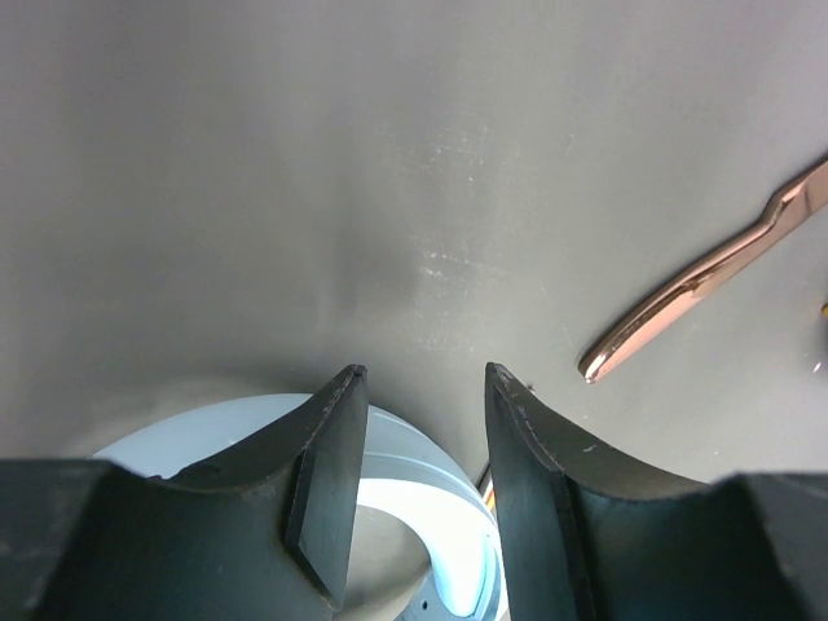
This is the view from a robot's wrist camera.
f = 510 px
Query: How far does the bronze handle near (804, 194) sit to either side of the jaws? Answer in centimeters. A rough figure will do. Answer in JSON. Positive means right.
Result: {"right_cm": 15}
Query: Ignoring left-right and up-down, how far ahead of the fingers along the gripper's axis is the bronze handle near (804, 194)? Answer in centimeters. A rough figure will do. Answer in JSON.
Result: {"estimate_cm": 8}
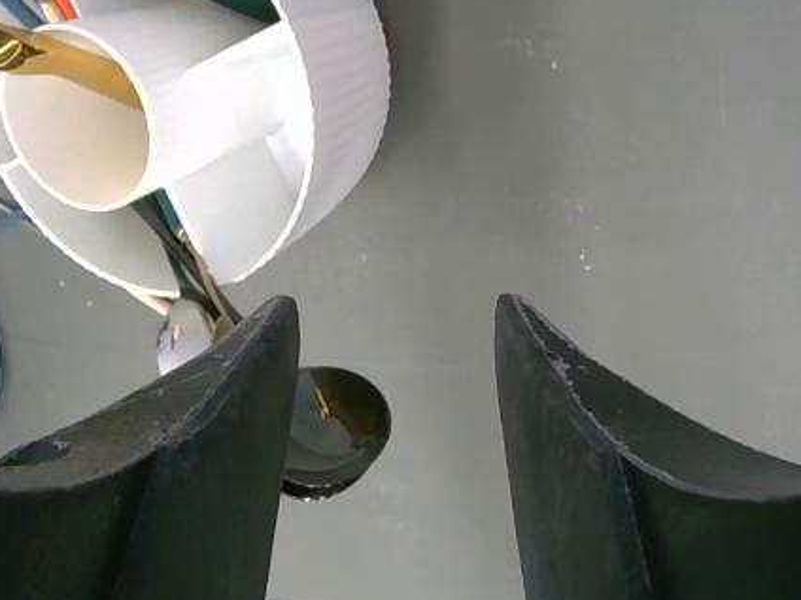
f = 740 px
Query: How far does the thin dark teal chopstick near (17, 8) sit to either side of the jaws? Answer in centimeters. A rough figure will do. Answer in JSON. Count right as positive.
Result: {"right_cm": -13}
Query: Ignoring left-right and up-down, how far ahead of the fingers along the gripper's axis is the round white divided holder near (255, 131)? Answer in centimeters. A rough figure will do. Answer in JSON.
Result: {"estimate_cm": 13}
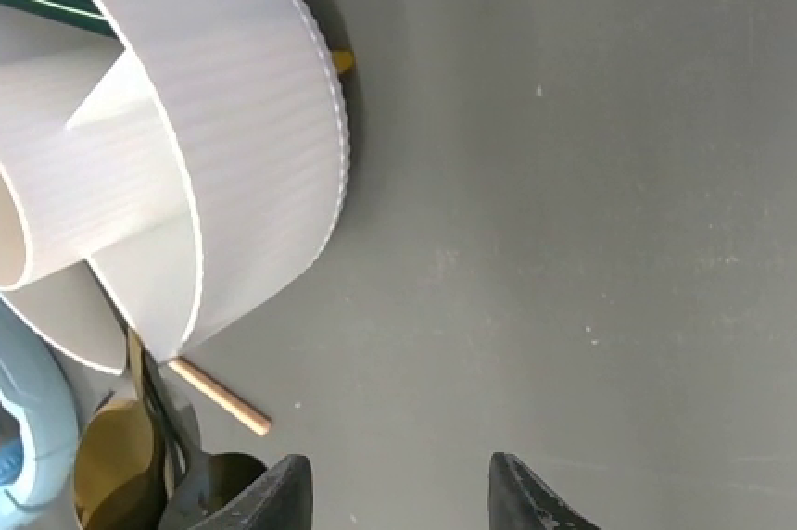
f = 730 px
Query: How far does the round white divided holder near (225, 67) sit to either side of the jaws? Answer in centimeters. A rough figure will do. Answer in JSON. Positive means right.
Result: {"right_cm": -5}
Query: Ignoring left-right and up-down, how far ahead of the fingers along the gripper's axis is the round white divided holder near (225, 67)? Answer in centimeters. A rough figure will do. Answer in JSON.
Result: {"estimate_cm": 11}
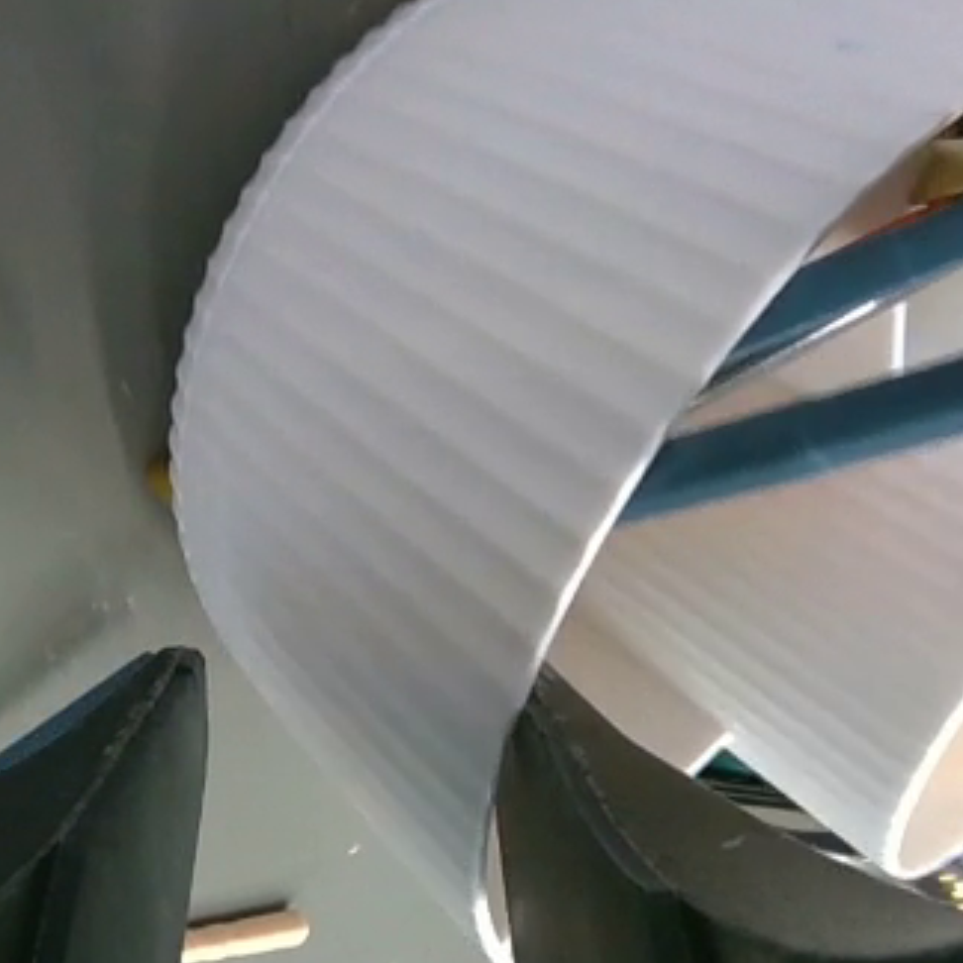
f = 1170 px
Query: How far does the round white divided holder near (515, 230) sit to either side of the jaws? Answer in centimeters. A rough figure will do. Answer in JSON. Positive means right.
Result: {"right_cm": 2}
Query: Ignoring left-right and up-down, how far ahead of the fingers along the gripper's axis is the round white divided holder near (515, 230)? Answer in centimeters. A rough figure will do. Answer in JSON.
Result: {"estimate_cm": 2}
